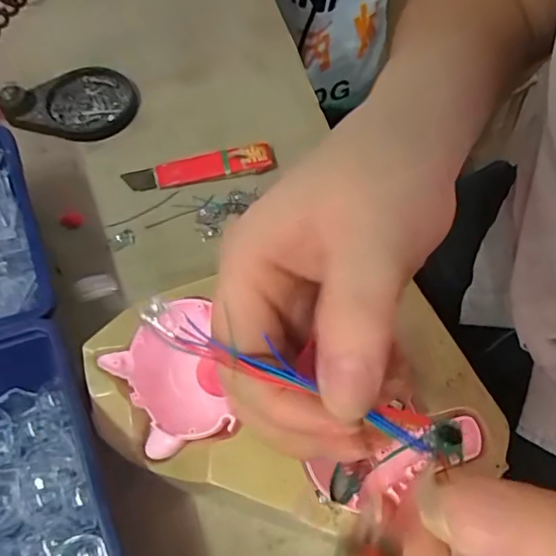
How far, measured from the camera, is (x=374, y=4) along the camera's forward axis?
2.693 feet

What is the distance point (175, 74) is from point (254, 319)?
340 millimetres

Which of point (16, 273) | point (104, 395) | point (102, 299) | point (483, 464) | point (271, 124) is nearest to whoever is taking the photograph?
point (483, 464)

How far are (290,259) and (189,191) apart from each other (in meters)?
0.24

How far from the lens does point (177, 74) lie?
0.43 meters

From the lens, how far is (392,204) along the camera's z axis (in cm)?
13.7

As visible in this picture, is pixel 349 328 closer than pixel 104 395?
Yes

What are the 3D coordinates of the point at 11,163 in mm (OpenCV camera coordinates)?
(-156, -65, 326)

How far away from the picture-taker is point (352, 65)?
34.24 inches

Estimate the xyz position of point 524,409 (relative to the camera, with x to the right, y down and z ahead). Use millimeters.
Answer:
(160, 86, 303)

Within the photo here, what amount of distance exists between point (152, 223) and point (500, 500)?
308 millimetres

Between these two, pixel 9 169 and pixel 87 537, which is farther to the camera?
pixel 9 169

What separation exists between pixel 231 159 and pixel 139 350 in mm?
170

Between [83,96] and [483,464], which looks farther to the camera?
[83,96]

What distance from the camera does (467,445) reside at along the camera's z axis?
0.781ft

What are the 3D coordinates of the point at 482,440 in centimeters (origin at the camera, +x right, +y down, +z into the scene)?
(10.4, 8.3, 23.8)

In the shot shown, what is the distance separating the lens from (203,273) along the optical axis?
0.34 metres

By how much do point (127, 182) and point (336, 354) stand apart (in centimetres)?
29.5

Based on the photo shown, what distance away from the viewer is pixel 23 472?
26.3cm

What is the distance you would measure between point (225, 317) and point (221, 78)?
32.3 cm

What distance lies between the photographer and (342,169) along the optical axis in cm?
15.1

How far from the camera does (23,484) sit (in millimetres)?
259

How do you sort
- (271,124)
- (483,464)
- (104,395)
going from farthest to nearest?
(271,124)
(104,395)
(483,464)
